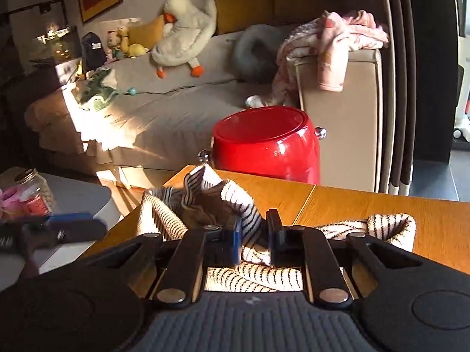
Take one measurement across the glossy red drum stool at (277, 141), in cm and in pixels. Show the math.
Physical size ≈ 24.5 cm
Opposite edges: (212, 131), (319, 148)
Size in pixels = √((319 - 212)² + (148 - 131)²) = 108 px
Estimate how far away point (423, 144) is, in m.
1.168
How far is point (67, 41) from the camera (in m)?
2.274
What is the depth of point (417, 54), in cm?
95.0
